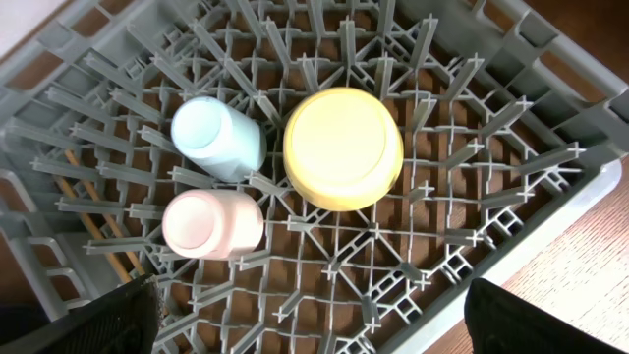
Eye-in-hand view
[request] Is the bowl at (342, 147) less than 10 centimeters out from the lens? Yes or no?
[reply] No
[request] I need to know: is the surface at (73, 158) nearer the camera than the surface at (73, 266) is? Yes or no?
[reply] No
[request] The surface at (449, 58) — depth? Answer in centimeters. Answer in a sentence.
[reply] Its depth is about 36.6 centimeters.
